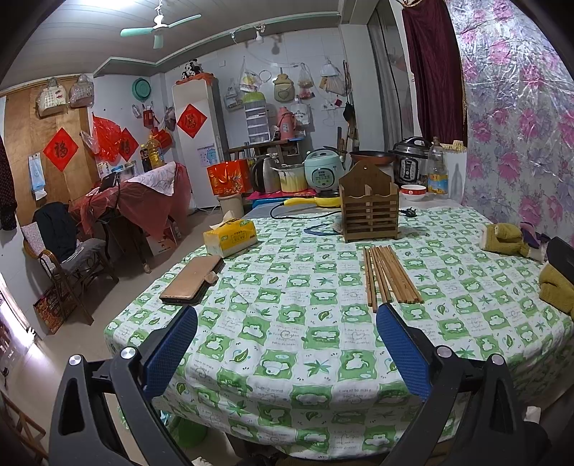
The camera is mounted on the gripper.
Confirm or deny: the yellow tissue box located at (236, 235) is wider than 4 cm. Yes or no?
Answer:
yes
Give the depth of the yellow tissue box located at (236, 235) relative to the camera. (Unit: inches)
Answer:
22 in
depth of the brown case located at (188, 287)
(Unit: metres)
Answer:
0.39 m
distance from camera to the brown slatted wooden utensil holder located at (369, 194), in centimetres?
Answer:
50 cm
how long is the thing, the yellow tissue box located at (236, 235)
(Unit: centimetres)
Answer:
14 cm
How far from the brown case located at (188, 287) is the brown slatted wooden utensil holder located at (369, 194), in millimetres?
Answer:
449 mm
